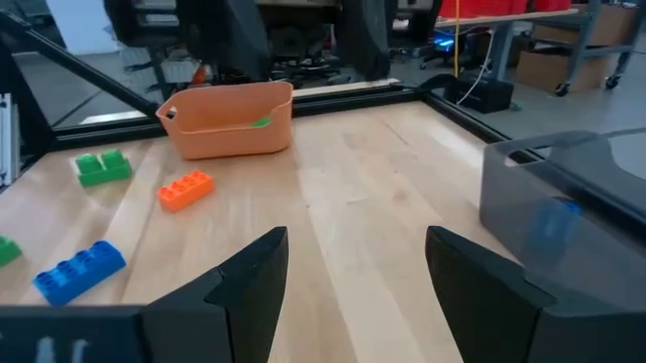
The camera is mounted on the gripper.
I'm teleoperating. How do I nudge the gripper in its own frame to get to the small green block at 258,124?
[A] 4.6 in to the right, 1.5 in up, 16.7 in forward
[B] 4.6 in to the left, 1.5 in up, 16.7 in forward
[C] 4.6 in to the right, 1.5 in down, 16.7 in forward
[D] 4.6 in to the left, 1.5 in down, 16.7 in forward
D
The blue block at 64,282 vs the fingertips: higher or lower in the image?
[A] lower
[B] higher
A
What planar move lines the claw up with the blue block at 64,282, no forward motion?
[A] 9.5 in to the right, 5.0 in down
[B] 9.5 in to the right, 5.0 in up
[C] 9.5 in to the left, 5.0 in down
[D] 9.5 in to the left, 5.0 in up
C
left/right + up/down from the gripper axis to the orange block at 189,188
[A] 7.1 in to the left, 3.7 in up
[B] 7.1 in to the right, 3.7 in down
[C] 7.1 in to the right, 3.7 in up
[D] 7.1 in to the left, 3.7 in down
D
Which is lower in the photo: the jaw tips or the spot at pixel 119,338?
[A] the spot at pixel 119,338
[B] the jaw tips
A
